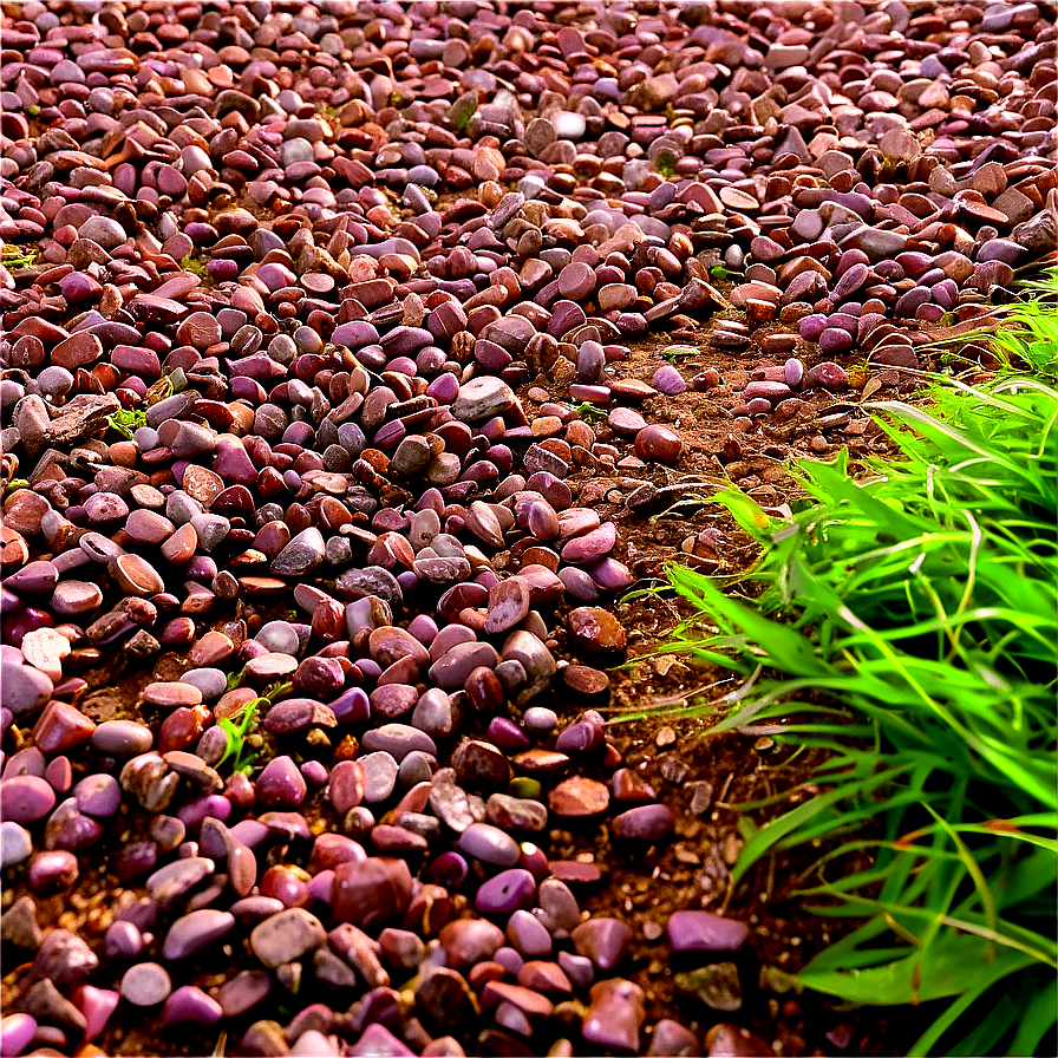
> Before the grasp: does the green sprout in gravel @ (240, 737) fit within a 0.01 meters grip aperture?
No
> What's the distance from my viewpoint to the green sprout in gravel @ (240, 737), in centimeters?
Around 87 centimeters.
